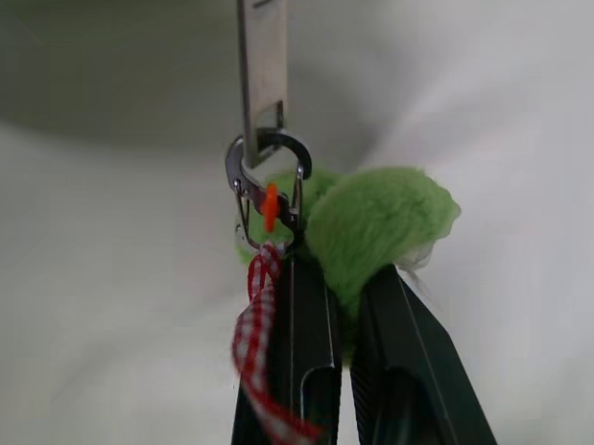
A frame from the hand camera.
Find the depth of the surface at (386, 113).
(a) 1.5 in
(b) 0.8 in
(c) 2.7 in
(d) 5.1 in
d
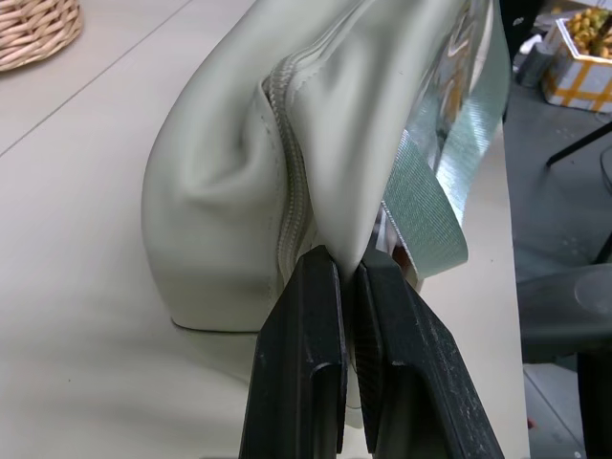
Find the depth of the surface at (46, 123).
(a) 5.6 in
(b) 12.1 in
b
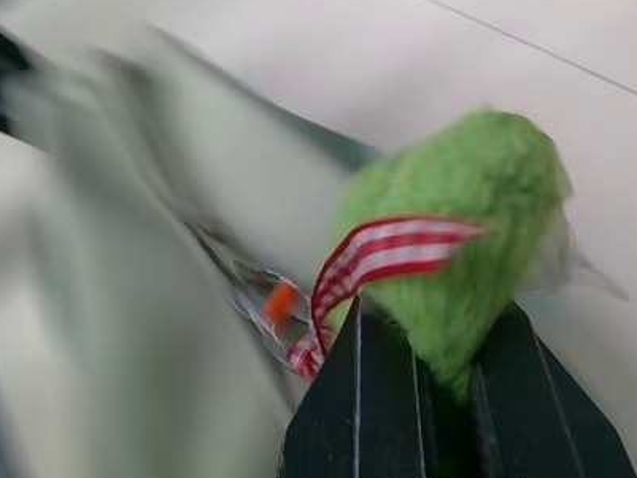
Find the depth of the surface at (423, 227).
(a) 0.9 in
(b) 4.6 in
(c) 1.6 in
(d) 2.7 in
d
